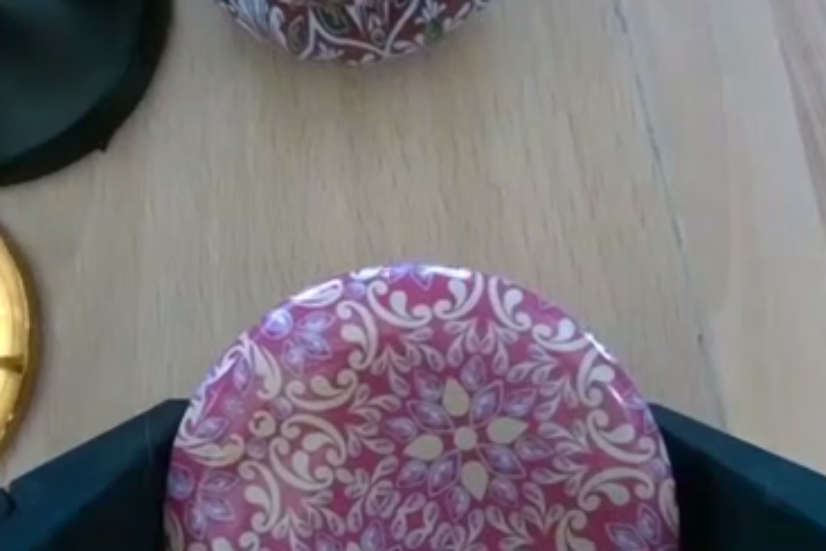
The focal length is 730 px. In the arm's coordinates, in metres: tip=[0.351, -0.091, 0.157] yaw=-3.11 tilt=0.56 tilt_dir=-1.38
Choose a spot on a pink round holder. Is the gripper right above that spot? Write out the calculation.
Pink round holder: at (422, 484)
Going straight down, the gripper lands at: (407, 433)
Gap right in the image: about 0.002 m
Gap up in the image: about -0.007 m
Image right, in the arm's axes = (cos(yaw), sin(yaw)) = (cos(-3.11), sin(-3.11)) = (-1.000, -0.032)
Image up, in the arm's axes = (-sin(yaw), cos(yaw)) = (0.032, -1.000)
Move = gap right * image right + gap up * image up = 0.002 * (-1.000, -0.032) + (-0.007) * (0.032, -1.000) = (-0.002, 0.007) m
Target = tip + move = (0.351, -0.091) + (-0.002, 0.007) = (0.349, -0.084) m
Length of the move = sqrt((-0.002)^2 + 0.007^2) = 0.007 m
Lined up (within 0.02 m)? 0.007 < 0.02, so yes
